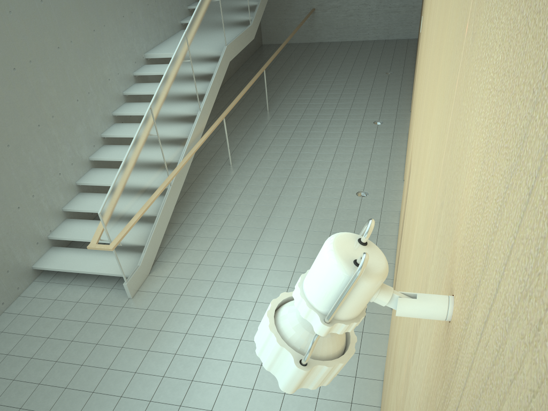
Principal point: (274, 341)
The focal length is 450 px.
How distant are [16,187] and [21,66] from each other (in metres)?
1.44

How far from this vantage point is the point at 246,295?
5.53m

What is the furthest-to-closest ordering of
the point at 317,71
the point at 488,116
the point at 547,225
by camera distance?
the point at 317,71, the point at 488,116, the point at 547,225

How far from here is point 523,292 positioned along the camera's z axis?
0.23 metres

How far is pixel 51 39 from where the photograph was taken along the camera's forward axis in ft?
19.6

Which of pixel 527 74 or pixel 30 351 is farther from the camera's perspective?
pixel 30 351

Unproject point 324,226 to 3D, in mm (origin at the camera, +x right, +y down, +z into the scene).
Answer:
(715, -1650, 6494)

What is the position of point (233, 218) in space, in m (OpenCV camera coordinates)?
(-0.61, -1.86, 6.86)

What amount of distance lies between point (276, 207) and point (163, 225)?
179 cm

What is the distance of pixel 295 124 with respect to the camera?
931 cm

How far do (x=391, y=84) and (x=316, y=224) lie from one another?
626 centimetres

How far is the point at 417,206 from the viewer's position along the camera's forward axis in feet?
4.99

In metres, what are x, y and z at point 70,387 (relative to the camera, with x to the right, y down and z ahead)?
(-2.11, 0.48, 4.71)

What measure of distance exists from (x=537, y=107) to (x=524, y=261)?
86 millimetres

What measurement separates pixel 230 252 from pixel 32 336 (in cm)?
267

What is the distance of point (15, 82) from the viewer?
18.1ft

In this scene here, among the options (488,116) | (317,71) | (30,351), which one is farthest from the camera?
(317,71)

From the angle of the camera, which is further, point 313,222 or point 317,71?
point 317,71

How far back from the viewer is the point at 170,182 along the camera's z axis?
6.35 meters

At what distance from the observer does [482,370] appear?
30cm

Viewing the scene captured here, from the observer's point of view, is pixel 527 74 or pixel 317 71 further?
pixel 317 71

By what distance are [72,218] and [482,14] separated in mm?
7189

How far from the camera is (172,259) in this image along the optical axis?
6.22 meters
